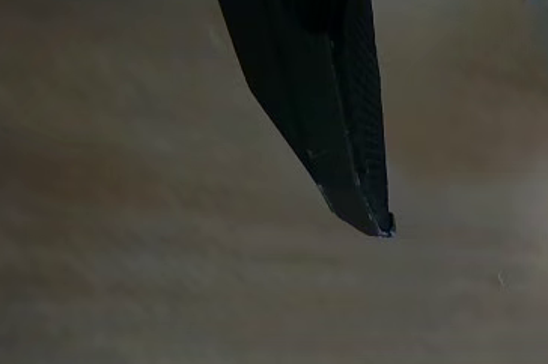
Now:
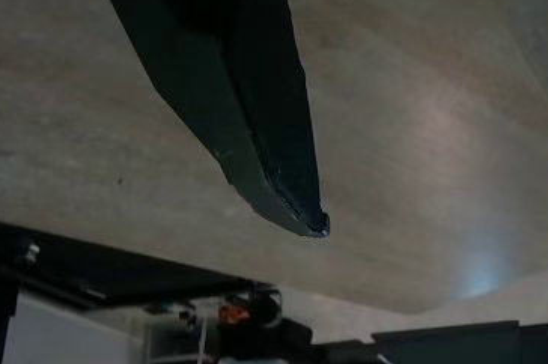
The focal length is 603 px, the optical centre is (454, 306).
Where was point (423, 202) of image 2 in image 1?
out of view
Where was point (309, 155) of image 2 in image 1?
on the gripper
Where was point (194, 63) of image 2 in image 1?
on the gripper
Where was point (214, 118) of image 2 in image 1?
on the gripper
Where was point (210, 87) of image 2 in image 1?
on the gripper
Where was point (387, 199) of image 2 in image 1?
out of view
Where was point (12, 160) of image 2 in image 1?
out of view
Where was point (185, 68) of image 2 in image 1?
on the gripper
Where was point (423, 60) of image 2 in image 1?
out of view
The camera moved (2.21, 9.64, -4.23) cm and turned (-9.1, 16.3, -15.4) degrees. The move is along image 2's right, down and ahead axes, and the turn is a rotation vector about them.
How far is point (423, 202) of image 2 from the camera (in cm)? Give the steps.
In image 1: out of view, so can't triangulate
Depth ~ 57.4 cm
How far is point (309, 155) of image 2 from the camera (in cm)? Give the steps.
In image 1: it moves with the camera, so can't triangulate
Depth ~ 9.3 cm
